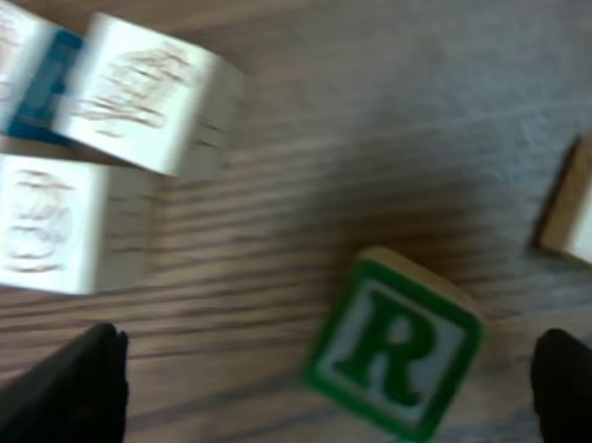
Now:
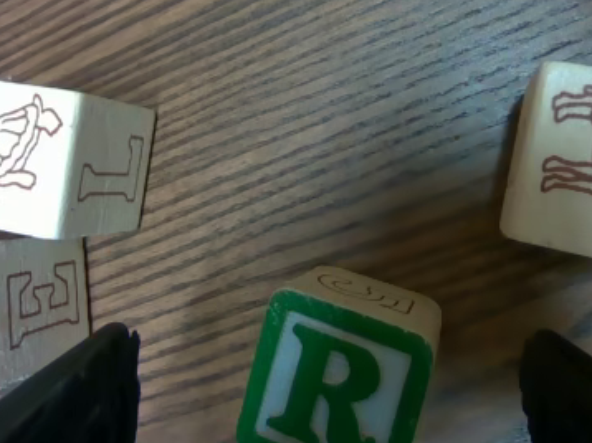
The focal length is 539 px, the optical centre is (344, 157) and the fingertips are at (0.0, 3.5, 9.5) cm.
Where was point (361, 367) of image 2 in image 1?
[420, 333]
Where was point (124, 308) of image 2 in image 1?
[188, 248]
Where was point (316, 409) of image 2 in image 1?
[374, 360]
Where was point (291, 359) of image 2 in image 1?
[363, 316]
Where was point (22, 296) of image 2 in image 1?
[115, 219]
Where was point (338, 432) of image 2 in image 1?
[391, 382]
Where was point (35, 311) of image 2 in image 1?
[121, 234]
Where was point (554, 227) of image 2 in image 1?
out of view
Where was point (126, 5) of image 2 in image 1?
out of view
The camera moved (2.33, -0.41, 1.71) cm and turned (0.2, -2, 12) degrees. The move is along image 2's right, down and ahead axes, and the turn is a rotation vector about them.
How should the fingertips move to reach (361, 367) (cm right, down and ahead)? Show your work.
Same point in image 1: (420, 333)
Lens distortion: small
Without the rotation = (420, 333) rotated by (-0.2, 2, -12) degrees = (475, 314)
Shift in x = 475 - 361 = 114 px
Pixels from centre = 475 - 344 = 131 px
Depth = (focal length * move right - pixels from centre * move ahead) / shift = (539 * 2.33 - 131 * 1.71) / 114 = (1255.87 - 224.01) / 114 = 1031.86 / 114 = 9.1 cm
Right of the camera = (x - centre x) * depth / focal length = (361 - 344) * 9.1 / 539 = 0.3 cm
Down from the camera = (y - centre y) * depth / focal length = (367 - 157) * 9.1 / 539 = 3.5 cm
From the fingertips = (right, down, depth) - fingertips = (0.3, 3.5, 9.1) - (0.0, 3.5, 9.5) = (0.3, 0.0, -0.4) cm
Between the fingers? yes
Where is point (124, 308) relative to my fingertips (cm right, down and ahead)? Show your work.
Same point in image 1: (188, 248)
Lens distortion: small
Without the rotation = (188, 248) rotated by (-0.2, 2, -12) degrees = (230, 277)
Shift in x = 230 - 124 = 106 px
Pixels from centre = 230 - 344 = -114 px
Depth = (focal length * move right - pixels from centre * move ahead) / shift = (539 * 2.33 - (-114) * 1.71) / 106 = (1255.87 - (-194.94)) / 106 = 1450.81 / 106 = 13.7 cm
Right of the camera = (x - centre x) * depth / focal length = (124 - 344) * 13.7 / 539 = -5.6 cm
Down from the camera = (y - centre y) * depth / focal length = (308 - 157) * 13.7 / 539 = 3.8 cm
From the fingertips = (right, down, depth) - fingertips = (-5.6, 3.8, 13.7) - (0.0, 3.5, 9.5) = (-5.6, 0.3, 4.2) cm
Between the fingers? no
